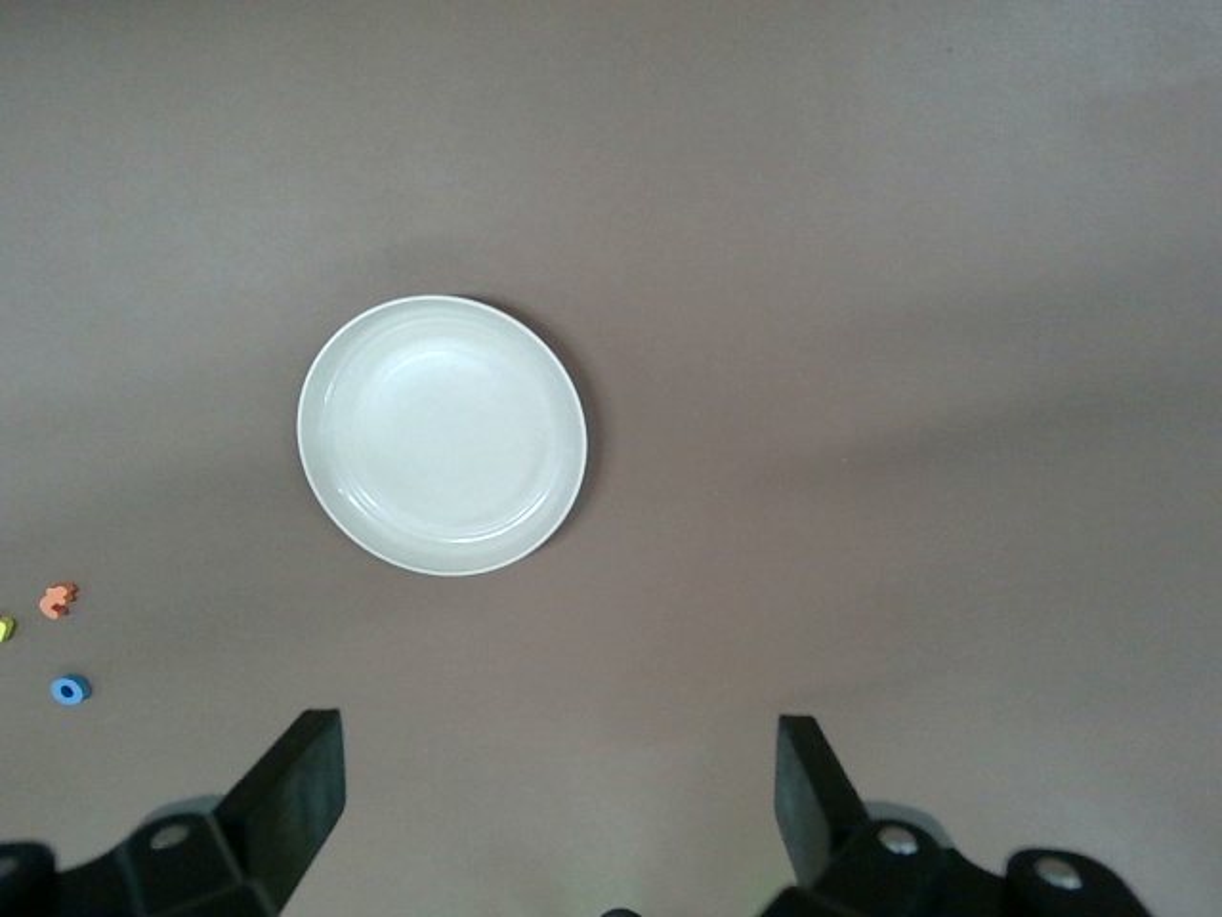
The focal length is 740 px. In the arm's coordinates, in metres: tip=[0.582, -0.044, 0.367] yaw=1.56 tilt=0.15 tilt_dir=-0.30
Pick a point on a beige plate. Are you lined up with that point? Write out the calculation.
Beige plate: pixel (442, 434)
Where the gripper would land: (617, 409)
Gap right in the image ≈ -0.124 m
Gap up in the image ≈ -0.015 m
Image right, in the arm's axes = (cos(yaw), sin(yaw)) = (cos(1.56), sin(1.56)) = (0.011, 1.000)
Image up, in the arm's axes = (-sin(yaw), cos(yaw)) = (-1.000, 0.011)
Move = gap right · image right + gap up · image up = -0.124 · (0.011, 1.000) + (-0.015) · (-1.000, 0.011) = (0.014, -0.124) m
New position = tip + move = (0.582, -0.044) + (0.014, -0.124) = (0.596, -0.168) m
Length of the move = √(0.014² + (-0.124)²) = 0.125 m
Lined up (within 0.02 m)? 0.125 ≥ 0.02, so no
